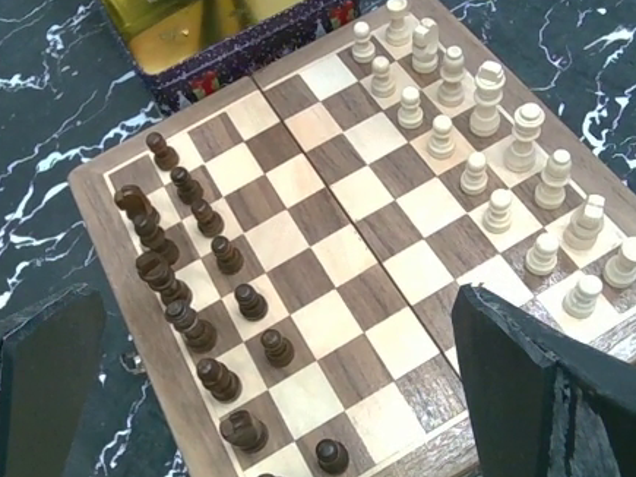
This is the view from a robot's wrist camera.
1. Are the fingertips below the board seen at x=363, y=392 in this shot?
no
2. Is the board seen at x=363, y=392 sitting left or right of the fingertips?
right
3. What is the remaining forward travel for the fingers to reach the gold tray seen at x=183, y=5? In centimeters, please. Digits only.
39.2
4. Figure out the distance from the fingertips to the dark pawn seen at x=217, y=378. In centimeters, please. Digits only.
17.4
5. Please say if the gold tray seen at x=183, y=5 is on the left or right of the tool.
left
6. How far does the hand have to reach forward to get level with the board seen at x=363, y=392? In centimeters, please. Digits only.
6.1
